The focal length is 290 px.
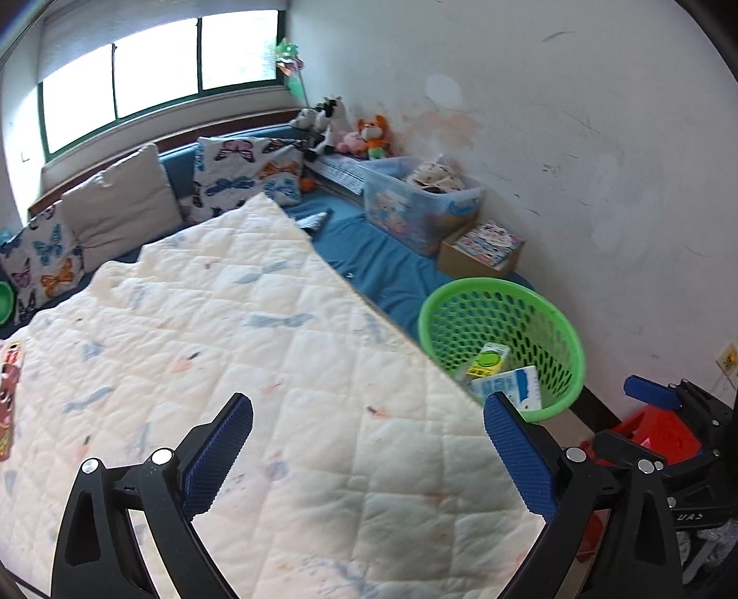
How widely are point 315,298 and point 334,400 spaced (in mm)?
147

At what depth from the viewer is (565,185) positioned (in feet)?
2.37

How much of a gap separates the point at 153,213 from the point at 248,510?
144.1 centimetres

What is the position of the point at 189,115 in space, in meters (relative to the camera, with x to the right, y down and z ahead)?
(-1.259, -1.332, 1.485)

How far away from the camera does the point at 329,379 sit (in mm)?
280

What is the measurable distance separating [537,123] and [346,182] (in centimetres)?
87.6

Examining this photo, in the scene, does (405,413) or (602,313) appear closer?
(405,413)

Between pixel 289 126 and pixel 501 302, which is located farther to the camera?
pixel 289 126

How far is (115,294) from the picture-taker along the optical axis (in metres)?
0.35

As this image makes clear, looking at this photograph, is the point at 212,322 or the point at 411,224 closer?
the point at 212,322

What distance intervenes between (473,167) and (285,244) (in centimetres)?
86.6

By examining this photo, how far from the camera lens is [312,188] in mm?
1474

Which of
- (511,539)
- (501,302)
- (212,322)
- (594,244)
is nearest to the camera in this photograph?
(511,539)

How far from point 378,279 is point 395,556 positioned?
790 mm

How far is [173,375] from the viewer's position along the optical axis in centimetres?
26.4

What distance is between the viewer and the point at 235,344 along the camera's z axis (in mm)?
305

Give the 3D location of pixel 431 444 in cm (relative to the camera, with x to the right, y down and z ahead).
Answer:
(5.6, 12.8, 23.3)

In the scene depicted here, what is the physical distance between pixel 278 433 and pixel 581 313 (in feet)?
3.31

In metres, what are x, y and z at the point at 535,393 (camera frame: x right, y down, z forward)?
(0.220, 0.121, 0.327)

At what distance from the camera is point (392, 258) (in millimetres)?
994

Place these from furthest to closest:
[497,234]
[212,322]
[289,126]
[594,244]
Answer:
[289,126] > [497,234] > [594,244] > [212,322]

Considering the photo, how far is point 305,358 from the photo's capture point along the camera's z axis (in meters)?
0.30

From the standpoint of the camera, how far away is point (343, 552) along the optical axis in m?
0.16
